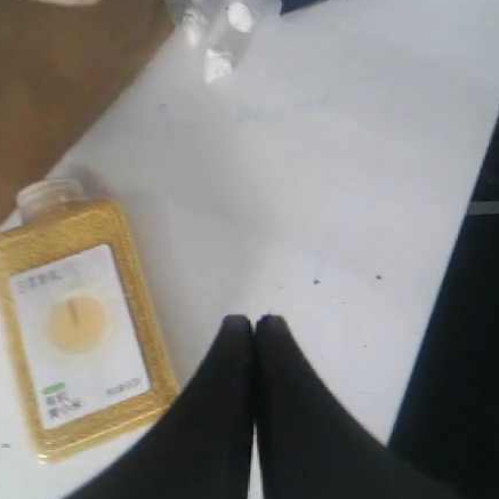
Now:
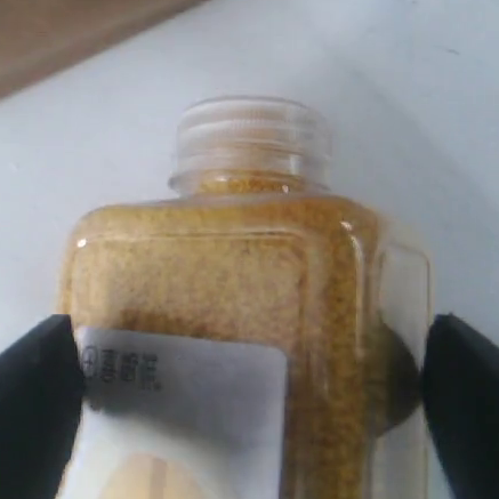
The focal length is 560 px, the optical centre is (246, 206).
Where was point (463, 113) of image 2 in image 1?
[207, 152]
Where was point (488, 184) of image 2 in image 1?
[230, 179]
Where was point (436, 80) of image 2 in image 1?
[190, 142]
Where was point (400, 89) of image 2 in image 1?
[174, 153]
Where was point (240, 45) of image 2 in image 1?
[92, 164]
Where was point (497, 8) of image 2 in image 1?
[207, 97]
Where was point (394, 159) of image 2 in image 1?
[183, 186]
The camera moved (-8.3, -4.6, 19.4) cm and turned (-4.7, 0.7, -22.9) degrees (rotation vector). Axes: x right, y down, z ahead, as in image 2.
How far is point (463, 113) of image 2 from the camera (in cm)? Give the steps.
In image 1: (207, 152)
Lens distortion: small
Without the rotation = (207, 152) rotated by (4.7, -0.7, 22.9) degrees = (233, 94)
Parallax in x = 233 - 463 = -230 px
Pixels from centre = 233 - 246 = -13 px
Depth = (focal length · move right - pixels from centre · move ahead) / parallax = (560 · (-8.3) - (-13) · 19.4) / (-230) = (-4648 - (-252.2)) / (-230) = -4395.8 / (-230) = 19.1 cm
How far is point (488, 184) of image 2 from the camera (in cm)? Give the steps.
In image 1: (230, 179)
Lens distortion: small
Without the rotation = (230, 179) rotated by (4.7, -0.7, 22.9) degrees = (244, 128)
Parallax in x = 244 - 488 = -244 px
Pixels from centre = 244 - 246 = -2 px
Depth = (focal length · move right - pixels from centre · move ahead) / parallax = (560 · (-8.3) - (-2) · 19.4) / (-244) = (-4648 - (-38.8)) / (-244) = -4609.2 / (-244) = 18.9 cm
